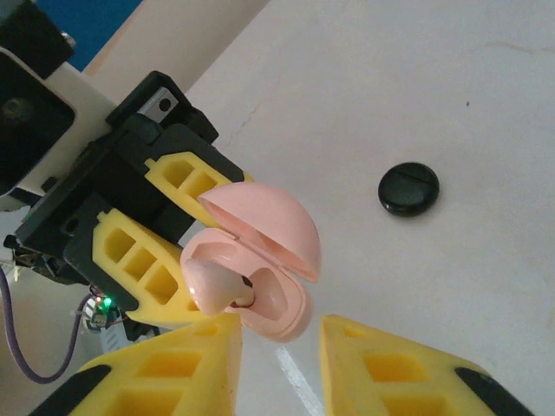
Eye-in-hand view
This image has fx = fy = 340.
With the camera turning rightward, would whatever is at the centre of the current view leave the shot later or earlier than the black round disc?
Earlier
Which of the black round disc or the earbud seen at (212,287) does not have the other one to its right, from the camera's view?
The black round disc
Trimming the picture strip by strip from its bottom, does the black round disc survive longer than the earbud seen at (212,287)?
Yes
